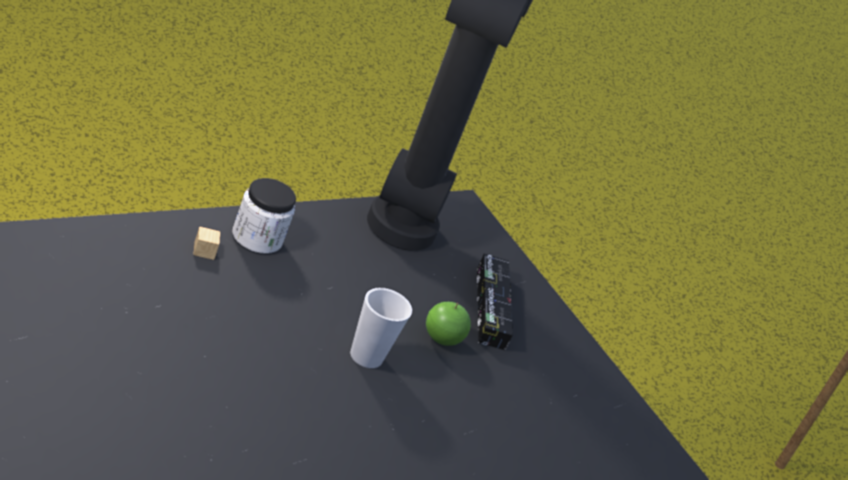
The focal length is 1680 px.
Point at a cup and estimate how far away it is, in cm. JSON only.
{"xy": [379, 326], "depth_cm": 251.3}
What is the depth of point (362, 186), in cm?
471.8
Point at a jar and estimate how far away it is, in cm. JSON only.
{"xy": [264, 215], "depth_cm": 265.6}
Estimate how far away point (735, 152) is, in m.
5.655
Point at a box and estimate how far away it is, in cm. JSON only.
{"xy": [494, 302], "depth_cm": 275.8}
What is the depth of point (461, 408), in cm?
256.9
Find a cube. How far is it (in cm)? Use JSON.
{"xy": [206, 243], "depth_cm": 263.1}
